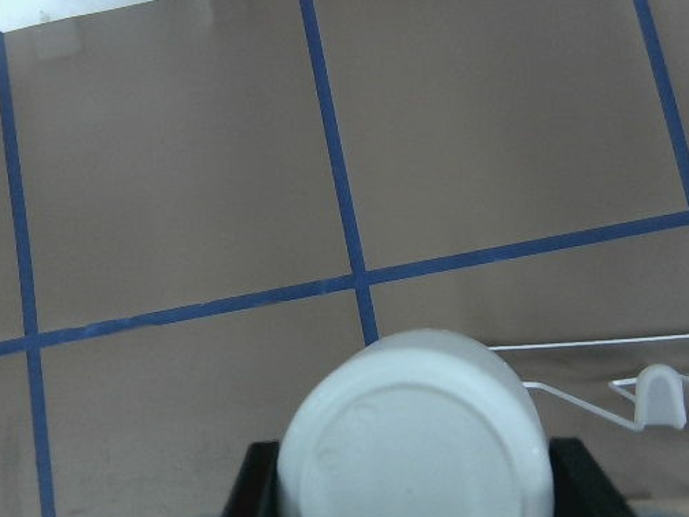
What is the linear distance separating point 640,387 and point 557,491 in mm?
146

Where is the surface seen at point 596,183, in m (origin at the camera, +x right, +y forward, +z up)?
(0.175, 0.434, 0.052)

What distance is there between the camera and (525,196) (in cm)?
43.8

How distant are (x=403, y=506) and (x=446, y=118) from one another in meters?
0.347

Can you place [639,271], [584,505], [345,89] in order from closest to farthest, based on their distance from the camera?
[584,505] < [639,271] < [345,89]

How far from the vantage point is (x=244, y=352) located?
44.5 cm

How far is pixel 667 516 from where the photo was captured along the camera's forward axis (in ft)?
0.369

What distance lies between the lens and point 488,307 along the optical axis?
0.431 meters

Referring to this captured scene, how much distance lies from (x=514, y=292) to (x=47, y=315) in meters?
0.330

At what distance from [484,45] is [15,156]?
356 mm

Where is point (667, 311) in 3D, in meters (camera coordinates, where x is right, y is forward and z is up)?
(0.216, 0.419, -0.035)

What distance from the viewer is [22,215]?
1.555 feet

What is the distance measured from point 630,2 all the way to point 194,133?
13.03 inches

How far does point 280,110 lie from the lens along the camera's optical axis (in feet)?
1.522

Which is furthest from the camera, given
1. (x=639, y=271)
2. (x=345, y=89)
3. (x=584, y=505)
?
(x=345, y=89)

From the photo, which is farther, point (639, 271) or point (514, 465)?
point (639, 271)

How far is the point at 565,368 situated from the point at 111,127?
1.202ft

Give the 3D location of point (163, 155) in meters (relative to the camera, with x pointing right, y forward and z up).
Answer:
(-0.132, 0.469, 0.076)

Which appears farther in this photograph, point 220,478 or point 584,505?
point 220,478

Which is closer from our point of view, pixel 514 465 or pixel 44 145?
pixel 514 465

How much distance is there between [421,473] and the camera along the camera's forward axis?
0.480 ft

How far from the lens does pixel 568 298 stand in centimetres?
42.7

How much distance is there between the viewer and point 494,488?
0.143 metres
